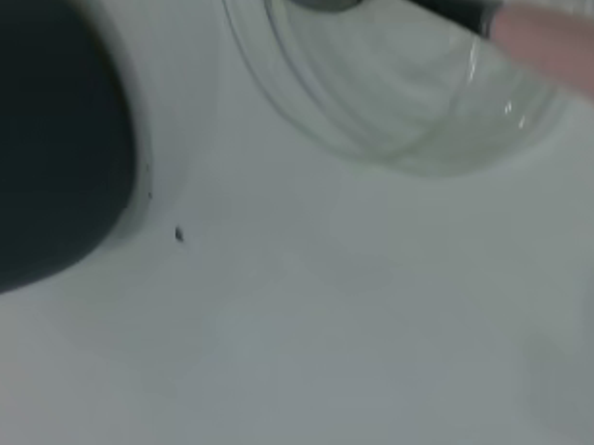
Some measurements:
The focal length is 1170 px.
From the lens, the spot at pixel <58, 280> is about forty centimetres away.
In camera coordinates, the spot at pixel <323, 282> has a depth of twenty-nine centimetres.
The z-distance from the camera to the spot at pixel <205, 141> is thirty-one centimetres.
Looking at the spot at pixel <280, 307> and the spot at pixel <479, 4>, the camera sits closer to the spot at pixel <479, 4>.
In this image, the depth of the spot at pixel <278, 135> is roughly twenty-nine centimetres.
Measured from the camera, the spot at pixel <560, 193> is twenty-three centimetres away.
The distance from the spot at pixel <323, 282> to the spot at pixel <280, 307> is two centimetres.
